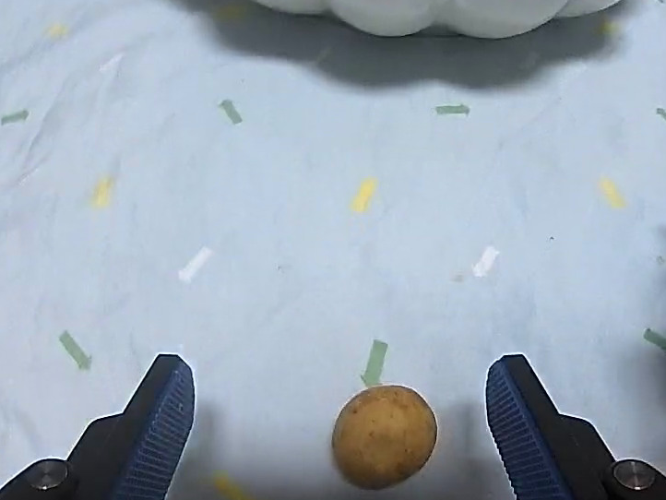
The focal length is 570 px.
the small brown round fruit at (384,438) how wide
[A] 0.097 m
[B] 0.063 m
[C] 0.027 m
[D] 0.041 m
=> [C]
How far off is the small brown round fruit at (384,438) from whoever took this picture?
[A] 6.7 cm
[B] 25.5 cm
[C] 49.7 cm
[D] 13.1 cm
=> [D]
